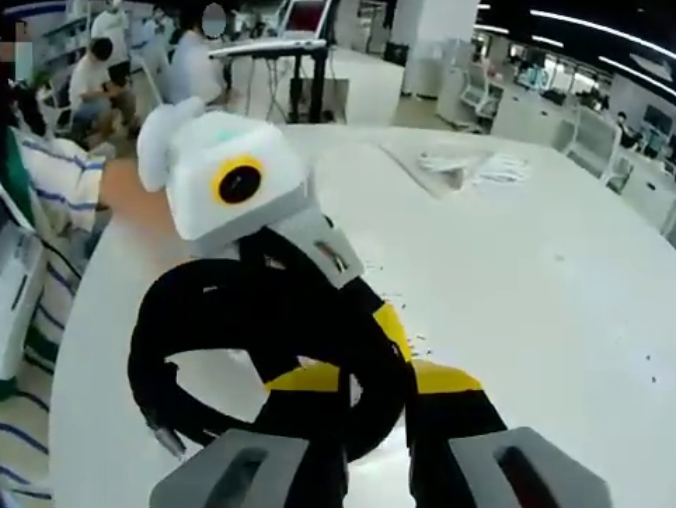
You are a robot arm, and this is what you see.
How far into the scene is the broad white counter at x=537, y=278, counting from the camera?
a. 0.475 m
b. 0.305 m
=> b
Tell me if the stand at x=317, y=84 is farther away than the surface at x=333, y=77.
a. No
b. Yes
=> a
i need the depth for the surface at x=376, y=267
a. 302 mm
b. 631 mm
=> a
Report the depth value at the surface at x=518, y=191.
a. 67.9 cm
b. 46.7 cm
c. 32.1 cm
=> b
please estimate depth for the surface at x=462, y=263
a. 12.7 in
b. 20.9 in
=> a
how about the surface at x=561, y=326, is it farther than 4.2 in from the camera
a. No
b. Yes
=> b
